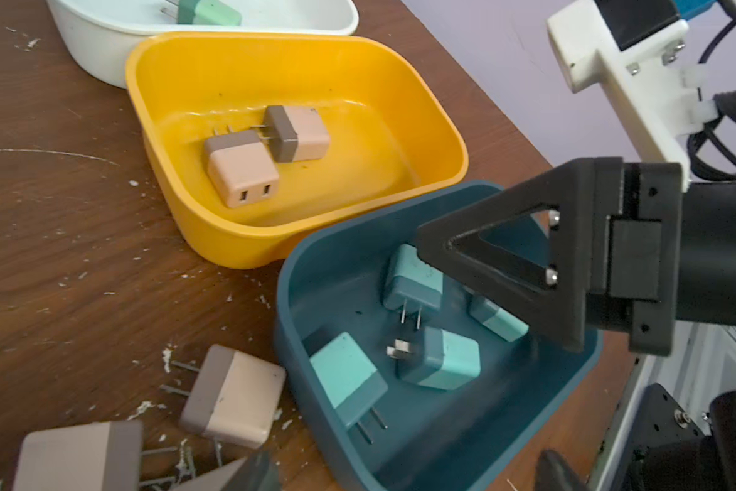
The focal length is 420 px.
Measure the gap from the fingertips to the yellow bin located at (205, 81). (in cm) -> 31.8 cm.
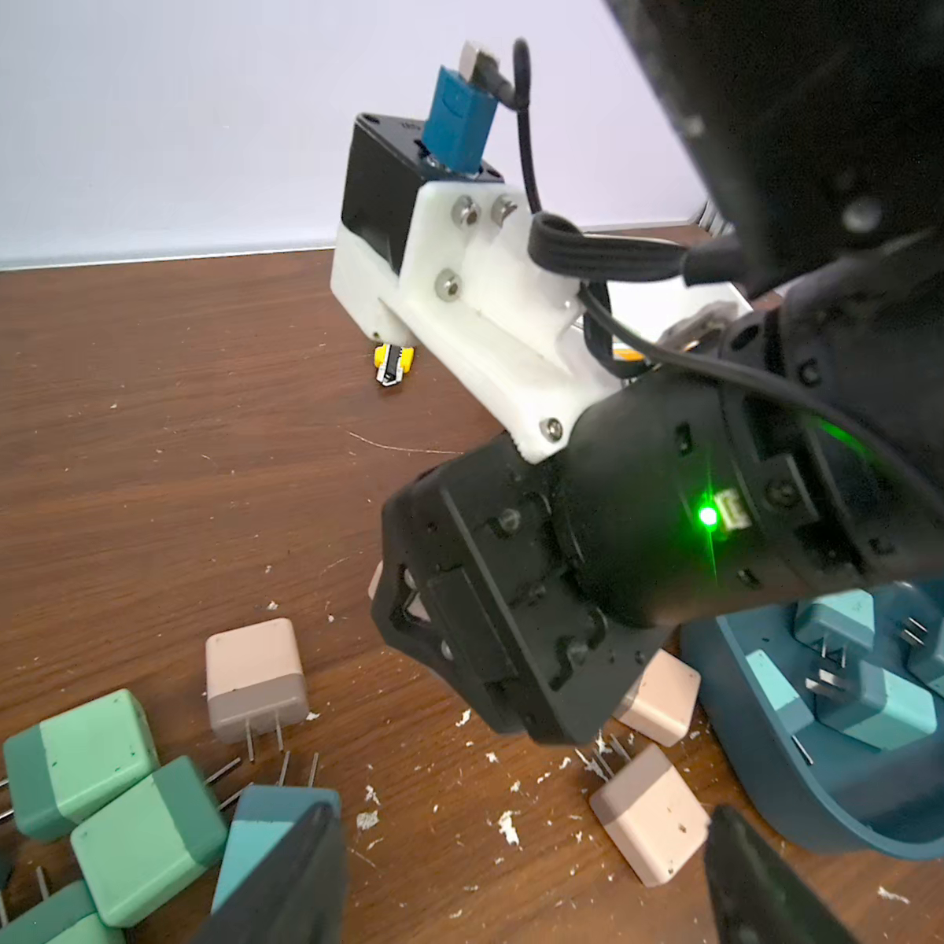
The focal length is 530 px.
Measure the gap from the fingertips to the teal plug located at (874, 706). (in cm) -> 28.2 cm.
